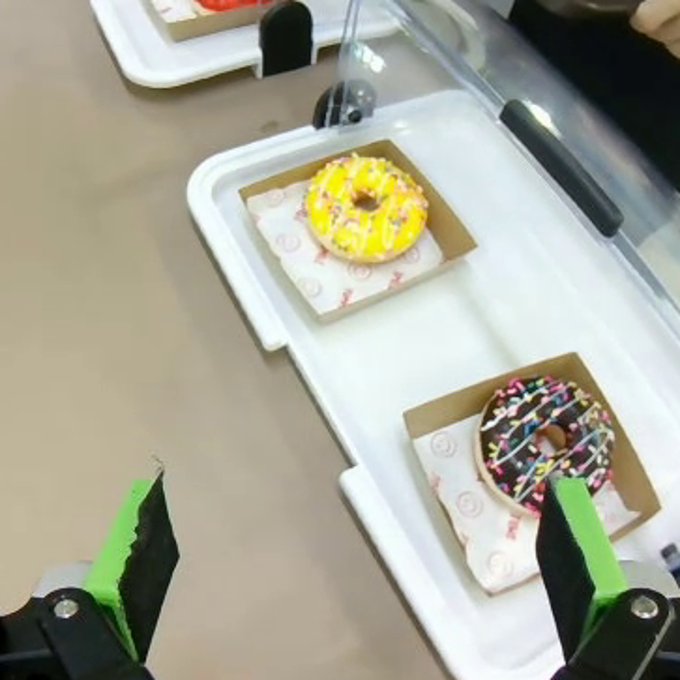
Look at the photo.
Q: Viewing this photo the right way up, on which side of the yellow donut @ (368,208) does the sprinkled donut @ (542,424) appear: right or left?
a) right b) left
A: a)
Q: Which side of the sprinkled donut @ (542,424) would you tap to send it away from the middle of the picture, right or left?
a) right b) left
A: b)
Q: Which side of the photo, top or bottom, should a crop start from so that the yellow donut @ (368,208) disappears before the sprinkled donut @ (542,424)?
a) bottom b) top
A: b)
